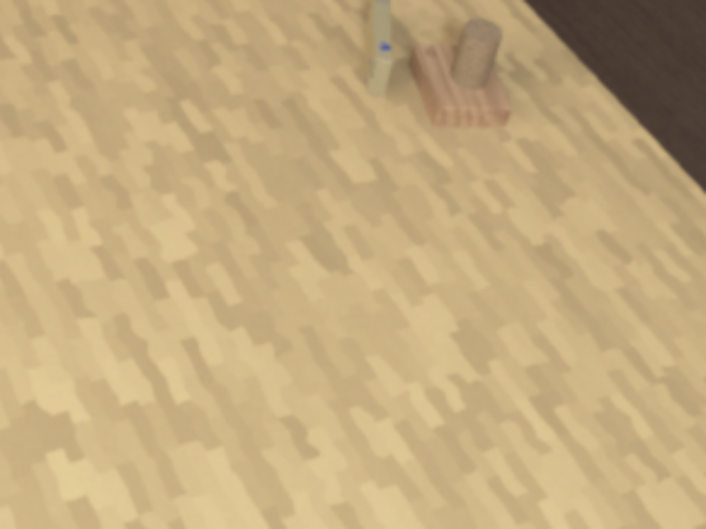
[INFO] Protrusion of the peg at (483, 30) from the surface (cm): 4.1
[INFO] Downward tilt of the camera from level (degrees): 45
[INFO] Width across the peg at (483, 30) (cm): 2.7
